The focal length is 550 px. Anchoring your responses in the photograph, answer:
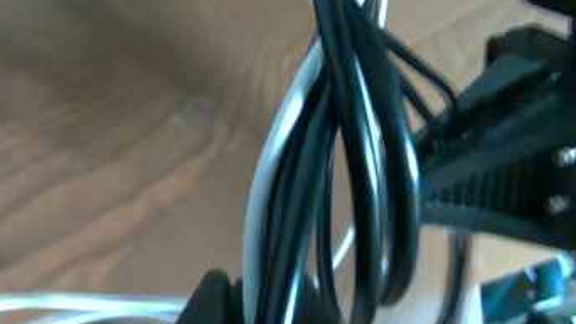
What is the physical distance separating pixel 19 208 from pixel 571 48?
0.253m

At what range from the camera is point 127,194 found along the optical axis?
1.055ft

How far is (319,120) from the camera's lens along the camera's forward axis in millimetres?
77

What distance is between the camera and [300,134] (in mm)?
79

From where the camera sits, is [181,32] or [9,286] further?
[181,32]

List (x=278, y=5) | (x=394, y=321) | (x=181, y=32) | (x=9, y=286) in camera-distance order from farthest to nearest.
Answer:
(x=278, y=5) → (x=394, y=321) → (x=181, y=32) → (x=9, y=286)

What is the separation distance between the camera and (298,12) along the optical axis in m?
0.805

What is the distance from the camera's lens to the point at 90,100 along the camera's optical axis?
328 millimetres

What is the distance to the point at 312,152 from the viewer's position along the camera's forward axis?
0.251ft

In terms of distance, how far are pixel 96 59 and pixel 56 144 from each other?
8.4cm

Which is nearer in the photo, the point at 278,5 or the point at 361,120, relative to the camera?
the point at 361,120

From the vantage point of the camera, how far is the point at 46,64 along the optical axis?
1.013ft

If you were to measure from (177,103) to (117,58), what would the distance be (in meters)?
0.060

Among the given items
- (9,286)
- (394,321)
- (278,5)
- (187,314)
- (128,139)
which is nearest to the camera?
(187,314)

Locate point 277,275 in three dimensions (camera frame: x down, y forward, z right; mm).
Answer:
(15, 76, -2)

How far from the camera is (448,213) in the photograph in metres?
0.203

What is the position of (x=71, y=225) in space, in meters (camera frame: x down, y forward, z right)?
(0.032, 0.277, -0.111)

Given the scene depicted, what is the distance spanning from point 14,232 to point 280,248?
212 millimetres

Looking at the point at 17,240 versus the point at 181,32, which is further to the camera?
the point at 181,32

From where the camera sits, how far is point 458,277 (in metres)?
0.875

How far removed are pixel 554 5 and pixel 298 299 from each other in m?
0.170

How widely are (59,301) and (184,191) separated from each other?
13.1cm

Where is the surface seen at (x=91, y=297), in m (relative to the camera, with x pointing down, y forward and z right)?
(0.065, 0.268, -0.096)
